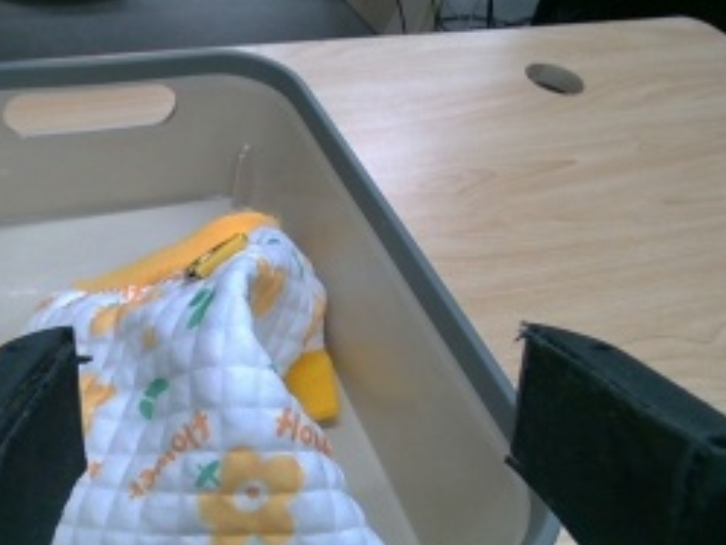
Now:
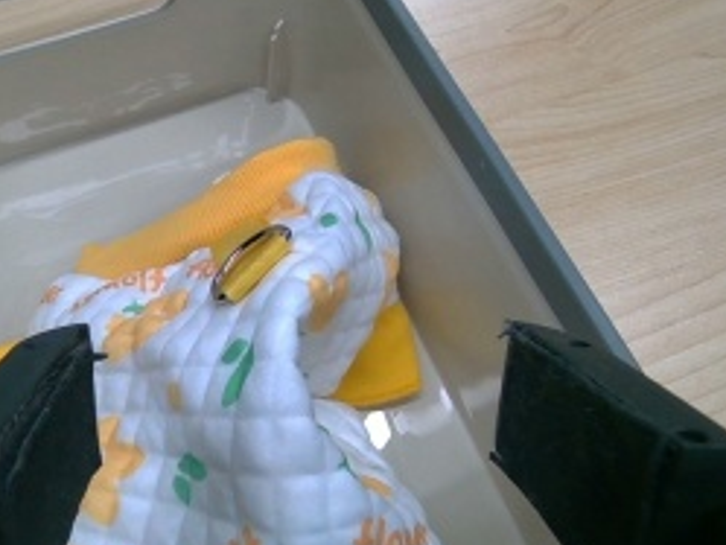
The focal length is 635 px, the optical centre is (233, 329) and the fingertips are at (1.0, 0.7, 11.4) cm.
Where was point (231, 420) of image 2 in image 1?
[193, 336]
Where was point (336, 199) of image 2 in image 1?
[280, 236]
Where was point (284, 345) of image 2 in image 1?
[237, 284]
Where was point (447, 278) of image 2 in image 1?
[366, 335]
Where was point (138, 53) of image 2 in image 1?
[137, 153]
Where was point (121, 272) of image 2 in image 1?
[107, 286]
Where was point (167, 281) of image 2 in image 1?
[144, 292]
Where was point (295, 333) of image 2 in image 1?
[246, 283]
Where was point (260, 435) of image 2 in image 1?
[215, 339]
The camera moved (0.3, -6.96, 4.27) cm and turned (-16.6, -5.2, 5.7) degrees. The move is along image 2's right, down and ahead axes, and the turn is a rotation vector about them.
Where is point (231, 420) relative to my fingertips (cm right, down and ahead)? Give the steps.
Match in image 1: (193, 336)
Lens distortion: small
With the camera's turn undone = (193, 336) rotated by (16.6, 5.2, -5.7) degrees = (242, 149)
Parallax in y = 149 − 420 = -271 px
Pixels from centre = 149 − 329 = -180 px
Depth = (focal length × move down − pixels from centre × move ahead) ÷ parallax = (635 × (-6.96) − (-180) × 4.27) ÷ (-271) = (-4419.6 − (-768.6)) ÷ (-271) = -3651 ÷ (-271) = 13.5 cm
Right of the camera = (x − centre x) × depth ÷ focal length = (231 − 233) × 13.5 ÷ 635 = 0.0 cm
Down from the camera = (y − centre y) × depth ÷ focal length = (420 − 329) × 13.5 ÷ 635 = 1.9 cm
From the fingertips = (right, down, depth) − fingertips = (0.0, 1.9, 13.5) − (1.0, 0.7, 11.4) = (-1.0, 1.2, 2.1) cm
Would closing now pinch that exact spot? no
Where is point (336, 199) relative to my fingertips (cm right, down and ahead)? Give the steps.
Match in image 1: (280, 236)
Lens distortion: small
With the camera's turn undone = (280, 236) rotated by (16.6, 5.2, -5.7) degrees = (326, 24)
Parallax in y = 24 − 199 = -175 px
Pixels from centre = 24 − 329 = -305 px
Depth = (focal length × move down − pixels from centre × move ahead) ÷ parallax = (635 × (-6.96) − (-305) × 4.27) ÷ (-175) = (-4419.6 − (-1302.35)) ÷ (-175) = -3117.25 ÷ (-175) = 17.8 cm
Right of the camera = (x − centre x) × depth ÷ focal length = (336 − 233) × 17.8 ÷ 635 = 2.9 cm
Down from the camera = (y − centre y) × depth ÷ focal length = (199 − 329) × 17.8 ÷ 635 = -3.6 cm
From the fingertips = (right, down, depth) − fingertips = (2.9, -3.6, 17.8) − (1.0, 0.7, 11.4) = (1.9, -4.3, 6.4) cm
Would closing now pinch that exact spot? no
